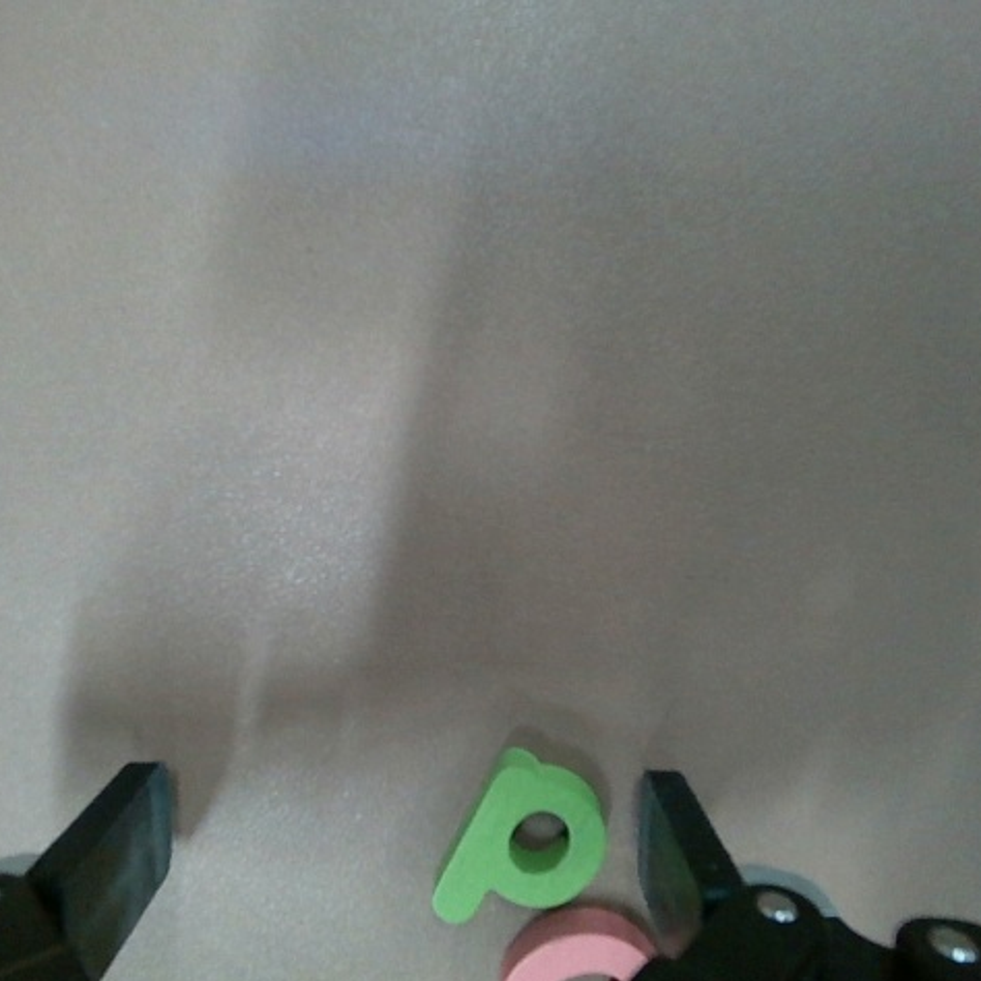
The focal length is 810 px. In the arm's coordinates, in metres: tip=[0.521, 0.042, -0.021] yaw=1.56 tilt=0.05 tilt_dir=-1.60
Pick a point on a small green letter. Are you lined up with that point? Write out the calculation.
Small green letter: pixel (534, 878)
Where the gripper would land: (405, 808)
Gap right in the picture ≈ 0.025 m
Gap up in the picture ≈ -0.003 m
Picture right, in the arm's axes = (cos(yaw), sin(yaw)) = (cos(1.56), sin(1.56)) = (0.011, 1.000)
Picture up, in the arm's axes = (-sin(yaw), cos(yaw)) = (-1.000, 0.011)
Move = gap right × picture right + gap up × picture up = 0.025 × (0.011, 1.000) + (-0.003) × (-1.000, 0.011) = (0.003, 0.025) m
Goal = tip + move = (0.521, 0.042) + (0.003, 0.025) = (0.524, 0.067) m
Distance to move = √(0.003² + 0.025²) = 0.025 m
Lined up (within 0.02 m)? 0.025 ≥ 0.02, so no
